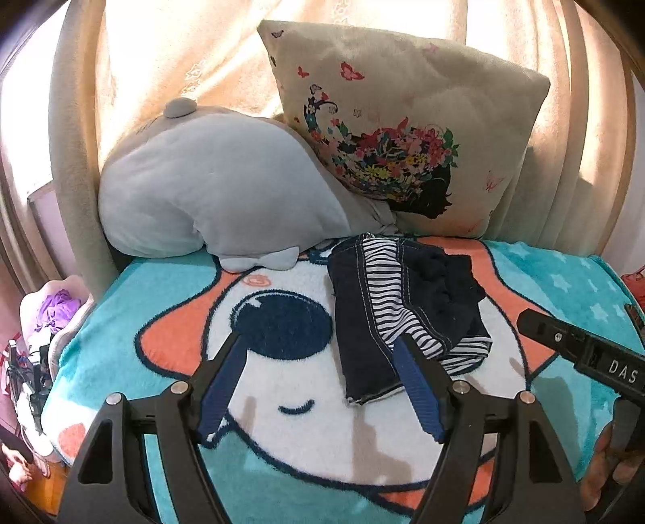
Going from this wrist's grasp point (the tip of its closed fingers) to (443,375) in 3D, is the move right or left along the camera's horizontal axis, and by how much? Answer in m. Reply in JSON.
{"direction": "right", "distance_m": 0.046}

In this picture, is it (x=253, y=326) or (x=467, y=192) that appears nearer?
(x=253, y=326)

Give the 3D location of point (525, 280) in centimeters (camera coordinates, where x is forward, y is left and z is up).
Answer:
(28.0, -31.3, -1.6)

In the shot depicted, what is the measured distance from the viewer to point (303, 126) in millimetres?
273

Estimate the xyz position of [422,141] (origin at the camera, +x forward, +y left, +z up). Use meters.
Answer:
(0.232, -0.114, 0.143)

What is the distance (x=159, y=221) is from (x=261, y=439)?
271mm

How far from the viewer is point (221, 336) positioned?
0.218 metres

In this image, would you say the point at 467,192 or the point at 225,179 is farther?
the point at 467,192

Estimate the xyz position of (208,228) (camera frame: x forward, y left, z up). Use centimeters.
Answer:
(27.0, 13.3, 4.9)

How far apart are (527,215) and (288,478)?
538 millimetres

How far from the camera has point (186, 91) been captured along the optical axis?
0.291 metres

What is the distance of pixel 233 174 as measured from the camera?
0.245 metres

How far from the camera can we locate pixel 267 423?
0.156 m

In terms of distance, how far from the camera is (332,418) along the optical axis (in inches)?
6.33

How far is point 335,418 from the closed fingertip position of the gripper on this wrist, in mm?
82

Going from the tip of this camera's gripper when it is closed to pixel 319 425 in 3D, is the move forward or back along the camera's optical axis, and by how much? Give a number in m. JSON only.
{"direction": "forward", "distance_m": 0.026}

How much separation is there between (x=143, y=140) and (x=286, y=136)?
0.652ft

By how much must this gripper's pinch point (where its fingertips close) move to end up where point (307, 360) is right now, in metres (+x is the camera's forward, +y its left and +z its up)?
(0.073, 0.010, -0.043)

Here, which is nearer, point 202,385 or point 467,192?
point 202,385

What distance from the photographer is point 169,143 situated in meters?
0.229

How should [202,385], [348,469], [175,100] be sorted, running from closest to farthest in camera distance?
[202,385]
[348,469]
[175,100]

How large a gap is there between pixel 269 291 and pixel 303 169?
0.145 metres

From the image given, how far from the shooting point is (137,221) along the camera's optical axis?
25.9 centimetres

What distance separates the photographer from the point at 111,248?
0.315 meters

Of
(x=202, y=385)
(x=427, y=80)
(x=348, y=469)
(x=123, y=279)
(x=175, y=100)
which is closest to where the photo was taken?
(x=202, y=385)

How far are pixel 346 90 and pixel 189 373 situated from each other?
31.5 cm

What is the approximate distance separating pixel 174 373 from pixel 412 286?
0.757ft
